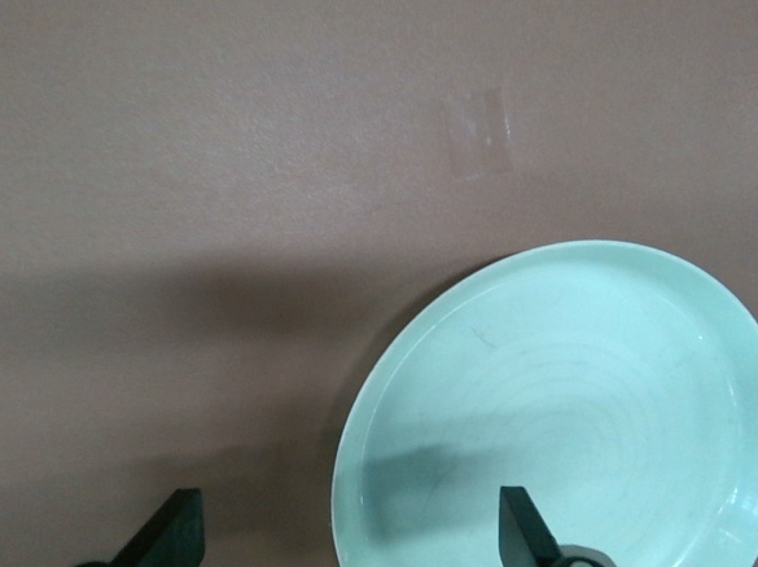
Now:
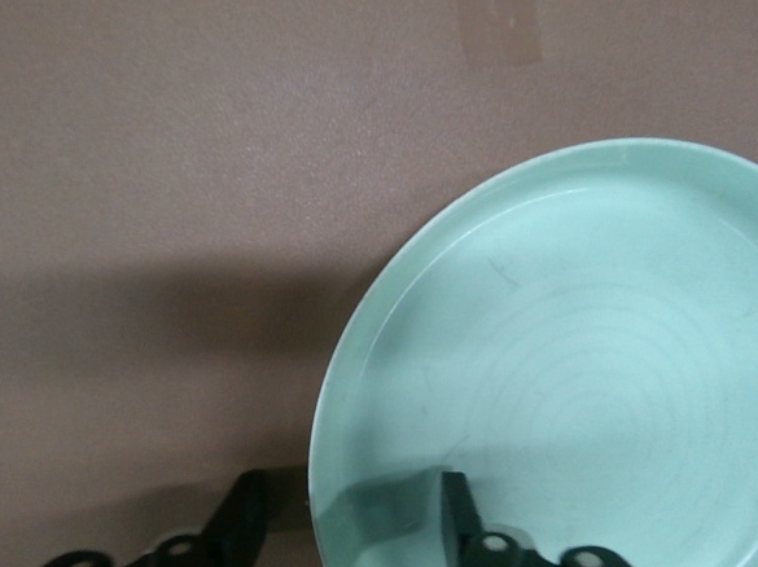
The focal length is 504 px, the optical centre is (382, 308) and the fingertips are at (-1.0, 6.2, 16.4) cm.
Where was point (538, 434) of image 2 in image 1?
[511, 463]
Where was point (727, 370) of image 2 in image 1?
[664, 409]
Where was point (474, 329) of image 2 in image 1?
[460, 382]
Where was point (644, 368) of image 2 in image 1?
[597, 409]
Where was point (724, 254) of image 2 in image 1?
[660, 318]
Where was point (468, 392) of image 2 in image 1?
[455, 432]
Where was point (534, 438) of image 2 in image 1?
[508, 466]
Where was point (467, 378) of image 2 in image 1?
[454, 421]
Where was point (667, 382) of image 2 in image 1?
[616, 420]
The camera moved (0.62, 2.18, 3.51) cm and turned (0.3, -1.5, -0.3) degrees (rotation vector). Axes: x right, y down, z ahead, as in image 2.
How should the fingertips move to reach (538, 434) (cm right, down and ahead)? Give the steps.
Match in image 1: (511, 463)
Lens distortion: small
Without the rotation = (511, 463) rotated by (-0.3, 1.5, 0.3) degrees = (525, 468)
Disparity in y = 468 − 434 = 34 px
Pixels from centre = 468 − 308 = 160 px
Depth = (focal length × move down − pixels from centre × move ahead) ÷ disparity = (504 × 2.18 − 160 × 3.51) ÷ 34 = (1098.72 − 561.6) ÷ 34 = 537.12 ÷ 34 = 15.8 cm
Right of the camera = (x − centre x) × depth ÷ focal length = (538 − 382) × 15.8 ÷ 504 = 4.9 cm
Down from the camera = (y − centre y) × depth ÷ focal length = (434 − 308) × 15.8 ÷ 504 = 4.0 cm
From the fingertips = (right, down, depth) − fingertips = (4.9, 4.0, 15.8) − (-1.0, 6.2, 16.4) = (5.9, -2.2, -0.6) cm
Between the fingers? no
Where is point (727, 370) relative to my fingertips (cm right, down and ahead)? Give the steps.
Match in image 1: (664, 409)
Lens distortion: small
Without the rotation = (664, 409) rotated by (-0.3, 1.5, 0.3) degrees = (681, 415)
Disparity in x = 681 − 727 = -46 px
Pixels from centre = 681 − 382 = 299 px
Depth = (focal length × move right − pixels from centre × move ahead) ÷ disparity = (504 × 0.62 − 299 × 3.51) ÷ (-46) = (312.48 − 1049.49) ÷ (-46) = -737.01 ÷ (-46) = 16.0 cm
Right of the camera ≈ 11.1 cm
Down from the camera ≈ 2.0 cm
From the fingertips = (right, down, depth) − fingertips = (11.1, 2.0, 16.0) − (-1.0, 6.2, 16.4) = (12.1, -4.2, -0.4) cm
Between the fingers? no
